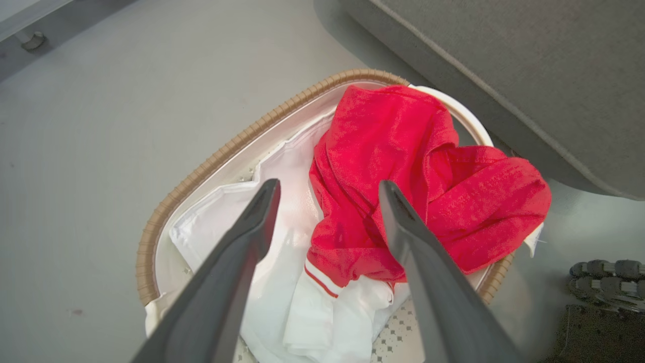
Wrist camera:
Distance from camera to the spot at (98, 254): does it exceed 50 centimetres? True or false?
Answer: False
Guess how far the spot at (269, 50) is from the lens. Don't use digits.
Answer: Thirty-nine centimetres
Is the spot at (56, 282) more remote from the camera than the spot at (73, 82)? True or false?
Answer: False
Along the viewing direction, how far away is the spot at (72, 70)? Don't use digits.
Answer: Forty-two centimetres
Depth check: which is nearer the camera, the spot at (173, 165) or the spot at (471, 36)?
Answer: The spot at (471, 36)
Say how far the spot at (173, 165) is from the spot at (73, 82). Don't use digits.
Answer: Twenty-six centimetres
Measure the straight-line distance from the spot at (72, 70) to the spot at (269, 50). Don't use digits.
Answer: Thirty-seven centimetres
